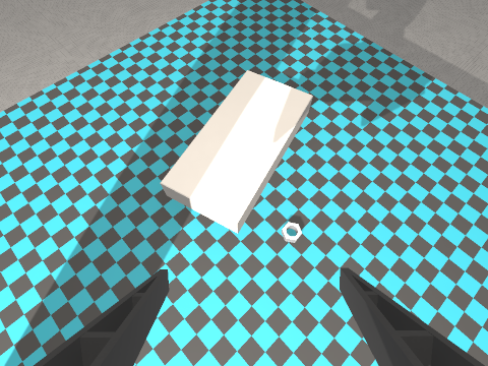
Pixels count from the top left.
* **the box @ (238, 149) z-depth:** 28.9 cm.
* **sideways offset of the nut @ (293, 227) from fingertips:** 3.8 cm right.
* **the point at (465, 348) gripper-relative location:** 17.0 cm right, 10.9 cm down and 10.1 cm forward.
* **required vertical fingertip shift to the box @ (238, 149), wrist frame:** 4.4 cm up.
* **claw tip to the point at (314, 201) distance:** 18.7 cm.
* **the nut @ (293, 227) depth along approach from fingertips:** 15.4 cm.
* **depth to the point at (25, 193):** 29.9 cm.
